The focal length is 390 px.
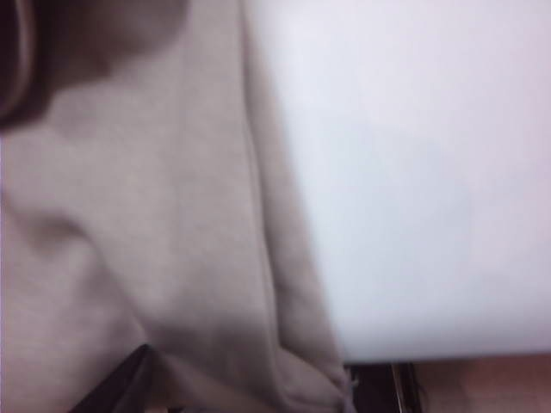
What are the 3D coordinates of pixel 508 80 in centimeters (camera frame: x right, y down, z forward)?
(4.5, -2.5, 7.8)

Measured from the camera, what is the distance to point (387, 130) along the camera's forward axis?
86 mm

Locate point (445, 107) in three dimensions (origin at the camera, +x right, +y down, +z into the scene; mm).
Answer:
(35, -21, 82)

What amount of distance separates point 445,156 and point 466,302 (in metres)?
0.032

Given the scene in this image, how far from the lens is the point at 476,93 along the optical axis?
0.080 m

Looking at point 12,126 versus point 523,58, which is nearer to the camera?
point 523,58

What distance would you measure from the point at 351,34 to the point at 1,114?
0.300 feet

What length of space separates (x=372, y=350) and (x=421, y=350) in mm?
11

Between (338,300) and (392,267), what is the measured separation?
0.015 m

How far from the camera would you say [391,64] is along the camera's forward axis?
0.278ft

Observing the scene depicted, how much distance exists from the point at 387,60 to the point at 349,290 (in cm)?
5.2

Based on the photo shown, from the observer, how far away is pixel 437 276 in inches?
3.38

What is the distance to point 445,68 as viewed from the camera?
81mm

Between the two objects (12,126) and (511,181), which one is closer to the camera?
(511,181)

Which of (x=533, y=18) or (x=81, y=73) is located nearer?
(x=533, y=18)

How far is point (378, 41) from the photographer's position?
0.085 meters

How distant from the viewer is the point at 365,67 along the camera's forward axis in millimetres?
86

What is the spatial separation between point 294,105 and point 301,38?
0.59 inches

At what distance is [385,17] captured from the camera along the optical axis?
0.084m

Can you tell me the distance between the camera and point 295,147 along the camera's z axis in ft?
0.301

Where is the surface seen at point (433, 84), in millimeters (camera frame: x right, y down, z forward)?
(32, -25, 83)
